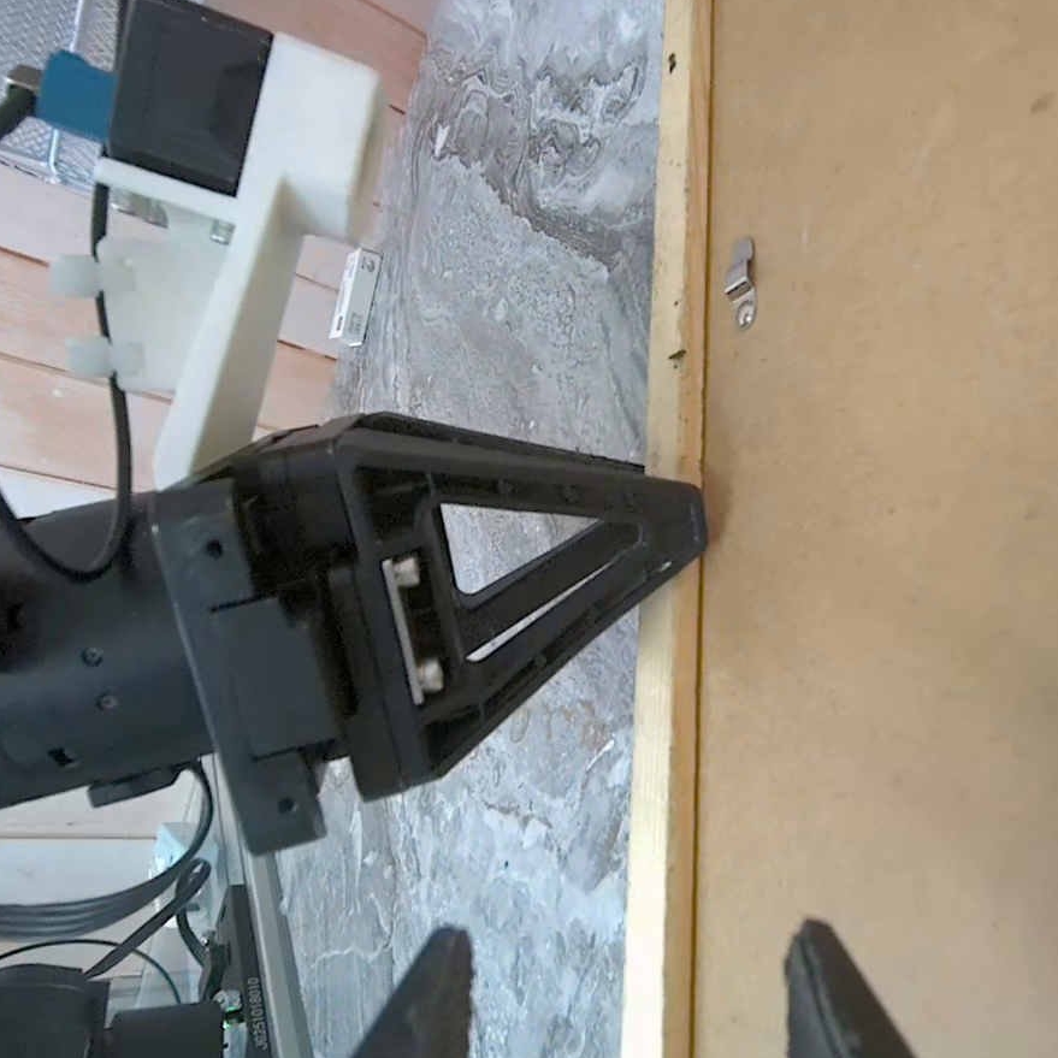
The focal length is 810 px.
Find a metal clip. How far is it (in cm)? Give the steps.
Position in the image: (740, 259)
Opposite edges: (740, 238), (740, 327)
Span in pixels = 327 - 238 = 89 px
Real span ≈ 2.3 cm
Depth = focal length * real span / span in pixels = 810 * 2.3 / 89 = 20.9 cm
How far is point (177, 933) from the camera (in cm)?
50.4
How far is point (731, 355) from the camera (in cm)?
20.8
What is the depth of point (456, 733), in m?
0.164
